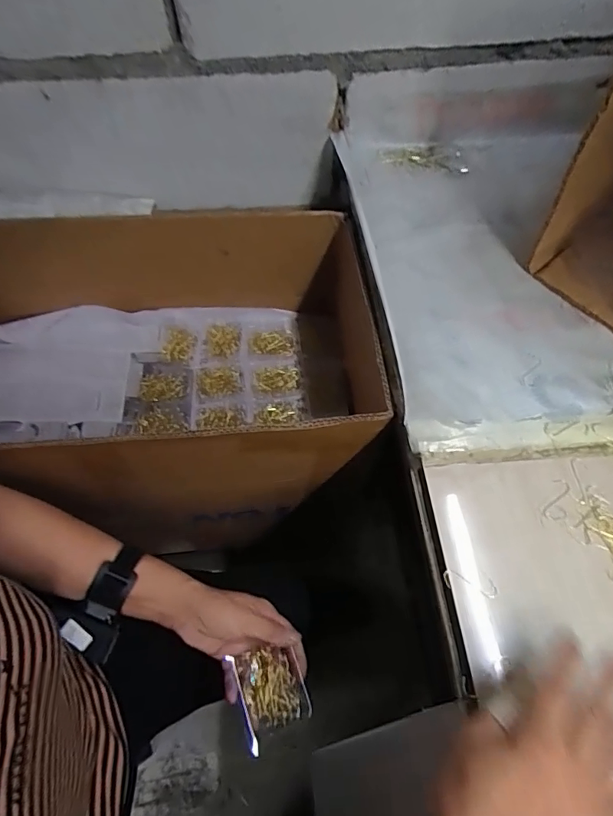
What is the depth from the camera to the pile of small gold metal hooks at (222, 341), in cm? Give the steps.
Edges: (204, 341), (240, 341)
Physical size across the view ≈ 5.7 cm
Apparent size = 240 - 204 = 36 px
Focal length ≈ 470 px
Distance = focal length * physical size / apparent size = 470 * 5.7 / 36 = 74.4 cm
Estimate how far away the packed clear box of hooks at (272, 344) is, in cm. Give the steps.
Edges: (248, 344), (295, 342)
Physical size across the view ≈ 7.4 cm
Apparent size = sqrt((295 - 248)^2 + (344 - 342)^2) = 47 px
Distance = focal length * physical size / apparent size = 470 * 7.4 / 47 = 74.0 cm
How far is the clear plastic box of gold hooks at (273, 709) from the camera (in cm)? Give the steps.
Edges: (229, 656), (257, 757)
Physical size across the view ≈ 10.4 cm
Apparent size = sqrt((257 - 229)^2 + (757 - 656)^2) = 105 px
Distance = focal length * physical size / apparent size = 470 * 10.4 / 105 = 46.6 cm
